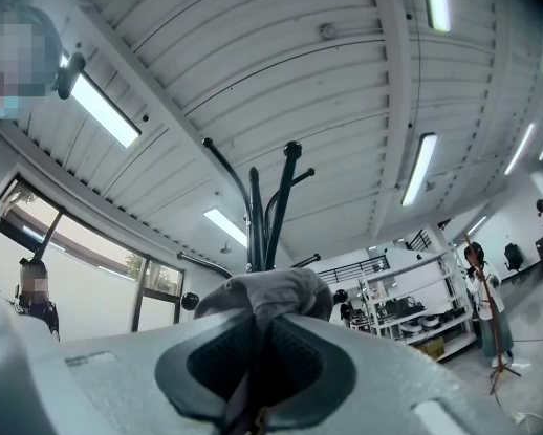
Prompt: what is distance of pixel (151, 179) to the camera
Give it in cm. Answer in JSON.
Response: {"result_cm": 161.9}

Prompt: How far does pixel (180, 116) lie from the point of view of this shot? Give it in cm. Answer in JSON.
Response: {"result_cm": 112.0}

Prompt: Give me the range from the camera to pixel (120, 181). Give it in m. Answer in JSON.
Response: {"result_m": 1.527}

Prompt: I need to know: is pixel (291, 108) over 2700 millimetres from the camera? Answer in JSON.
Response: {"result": false}

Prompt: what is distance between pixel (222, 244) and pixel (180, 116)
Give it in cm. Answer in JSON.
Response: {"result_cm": 232.8}

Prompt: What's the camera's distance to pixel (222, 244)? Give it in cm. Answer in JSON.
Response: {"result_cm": 296.1}

